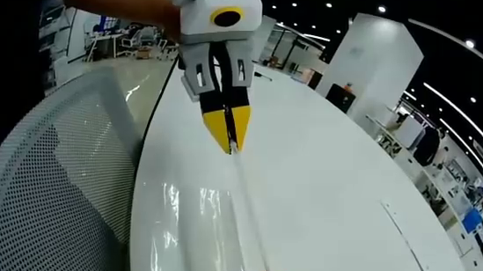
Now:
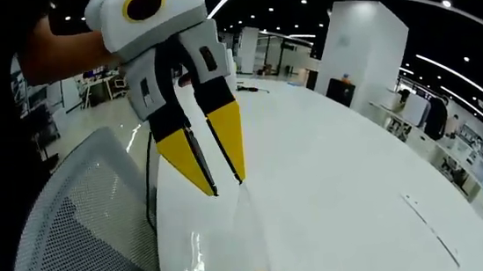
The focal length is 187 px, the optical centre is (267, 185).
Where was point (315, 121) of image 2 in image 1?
[311, 117]
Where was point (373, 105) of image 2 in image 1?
[369, 118]
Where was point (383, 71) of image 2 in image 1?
[386, 90]
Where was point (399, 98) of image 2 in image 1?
[396, 118]
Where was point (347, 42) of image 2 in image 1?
[358, 54]
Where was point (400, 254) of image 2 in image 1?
[375, 257]
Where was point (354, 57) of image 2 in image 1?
[363, 69]
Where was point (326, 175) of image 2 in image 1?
[315, 167]
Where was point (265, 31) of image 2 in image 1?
[282, 24]
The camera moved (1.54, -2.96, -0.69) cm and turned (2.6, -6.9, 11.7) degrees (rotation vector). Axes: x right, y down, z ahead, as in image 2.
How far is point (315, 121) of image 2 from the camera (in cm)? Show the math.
In image 1: (311, 117)
Lens distortion: small
Without the rotation = (311, 117) rotated by (-2.6, 6.9, -11.7) degrees = (320, 115)
Shift in y = 115 - 121 = -6 px, too small to triangulate
Depth by eye: about 76.9 cm
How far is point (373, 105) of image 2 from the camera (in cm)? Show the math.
In image 1: (369, 118)
Lens distortion: too large to triangulate
Depth by eye: about 222.8 cm
